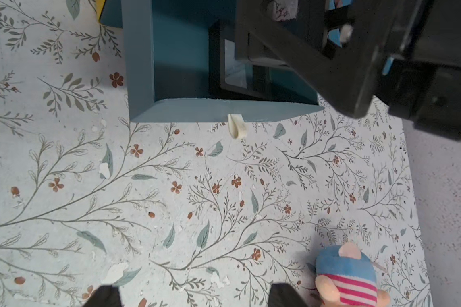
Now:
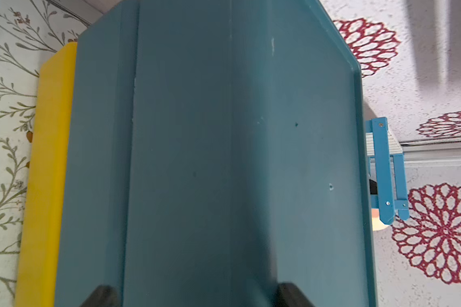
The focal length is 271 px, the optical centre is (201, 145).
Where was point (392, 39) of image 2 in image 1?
out of view
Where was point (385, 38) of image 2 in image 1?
out of view
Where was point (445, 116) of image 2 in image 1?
out of view
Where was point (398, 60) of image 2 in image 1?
out of view
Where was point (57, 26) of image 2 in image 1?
out of view
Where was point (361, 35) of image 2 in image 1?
out of view
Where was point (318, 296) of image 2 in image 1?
out of view
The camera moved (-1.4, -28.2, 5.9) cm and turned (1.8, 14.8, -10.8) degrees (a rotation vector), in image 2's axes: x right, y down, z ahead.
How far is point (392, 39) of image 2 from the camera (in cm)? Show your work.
Same point in image 1: out of view, so can't triangulate
Depth ≈ 35.1 cm
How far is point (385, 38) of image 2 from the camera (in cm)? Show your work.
Same point in image 1: out of view, so can't triangulate
Depth ≈ 35.2 cm
